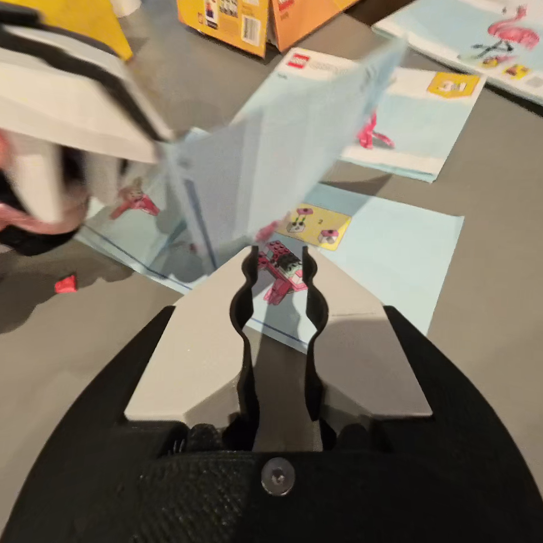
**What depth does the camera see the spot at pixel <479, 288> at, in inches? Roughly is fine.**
7 in.

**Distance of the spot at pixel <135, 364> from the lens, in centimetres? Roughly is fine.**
8 cm.

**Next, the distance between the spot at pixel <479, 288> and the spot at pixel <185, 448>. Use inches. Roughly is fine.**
7 in.

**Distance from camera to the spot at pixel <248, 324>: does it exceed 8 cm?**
Yes.

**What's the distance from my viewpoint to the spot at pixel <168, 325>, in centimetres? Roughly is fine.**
9 cm.

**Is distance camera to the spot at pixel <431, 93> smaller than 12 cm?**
No.

